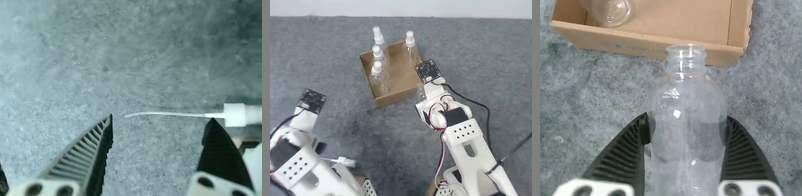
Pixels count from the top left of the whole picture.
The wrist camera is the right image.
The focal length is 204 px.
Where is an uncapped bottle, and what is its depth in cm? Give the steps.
Location: (686, 110)
Opposite edges: (649, 121), (726, 121)
Size in pixels = 726 - 649 = 77 px
Real size ≈ 4.6 cm
Depth = focal length · real size / size in pixels = 204 · 4.6 / 77 = 12.2 cm
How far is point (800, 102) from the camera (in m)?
0.23
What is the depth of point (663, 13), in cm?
22.3
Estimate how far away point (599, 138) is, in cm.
20.0
